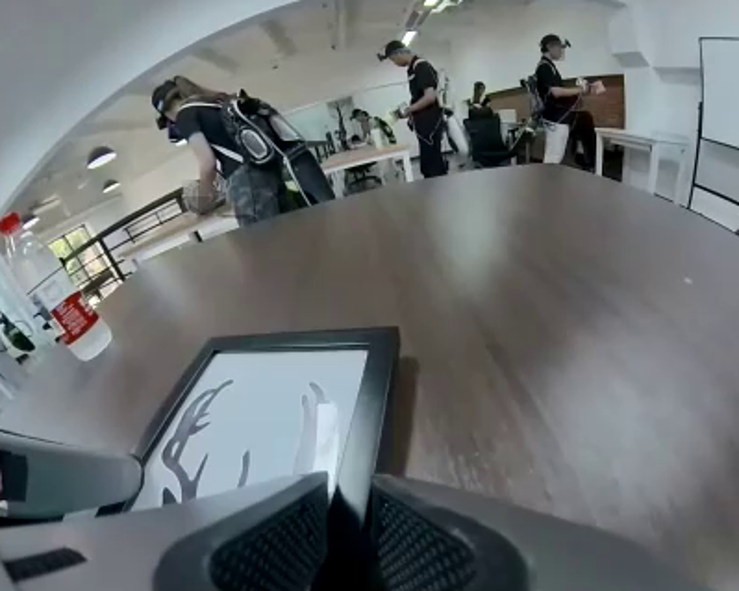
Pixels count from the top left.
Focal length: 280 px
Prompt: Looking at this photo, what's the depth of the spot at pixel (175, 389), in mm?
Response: I'd estimate 147 millimetres.

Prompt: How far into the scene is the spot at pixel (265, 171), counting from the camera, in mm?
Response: About 1289 millimetres from the camera.

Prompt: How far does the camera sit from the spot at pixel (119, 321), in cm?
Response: Depth: 36.5 centimetres.

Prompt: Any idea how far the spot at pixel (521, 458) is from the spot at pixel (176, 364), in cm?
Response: Straight line: 27.6 centimetres.

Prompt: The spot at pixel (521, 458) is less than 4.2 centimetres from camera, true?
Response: Nope

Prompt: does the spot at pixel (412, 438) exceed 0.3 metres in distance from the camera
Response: Nope

